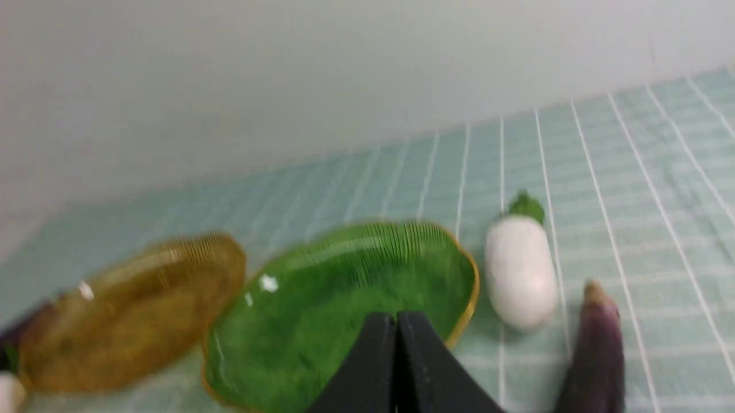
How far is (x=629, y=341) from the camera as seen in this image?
1.252 feet

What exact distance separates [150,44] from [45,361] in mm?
487

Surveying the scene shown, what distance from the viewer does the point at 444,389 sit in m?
0.08

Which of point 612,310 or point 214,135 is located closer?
point 612,310

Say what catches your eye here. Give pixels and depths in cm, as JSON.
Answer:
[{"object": "green plate", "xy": [298, 322], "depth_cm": 52.3}, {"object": "radish", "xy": [519, 273], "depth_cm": 41.1}]

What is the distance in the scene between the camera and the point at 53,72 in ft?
2.86

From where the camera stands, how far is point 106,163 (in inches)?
38.42

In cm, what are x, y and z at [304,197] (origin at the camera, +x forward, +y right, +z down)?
(79.6, -11.4, -2.9)

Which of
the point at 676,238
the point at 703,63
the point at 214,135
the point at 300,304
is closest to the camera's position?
the point at 676,238

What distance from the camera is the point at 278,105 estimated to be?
2.725 ft

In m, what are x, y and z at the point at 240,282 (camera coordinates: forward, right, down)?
(0.575, -0.152, 0.073)

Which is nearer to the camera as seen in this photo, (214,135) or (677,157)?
(677,157)

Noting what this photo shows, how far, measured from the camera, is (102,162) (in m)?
0.98

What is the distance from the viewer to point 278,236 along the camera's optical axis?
0.72 metres

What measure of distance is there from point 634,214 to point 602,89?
286 millimetres

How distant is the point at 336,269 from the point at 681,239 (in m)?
0.33

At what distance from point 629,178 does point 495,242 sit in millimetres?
195

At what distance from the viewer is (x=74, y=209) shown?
3.476 ft
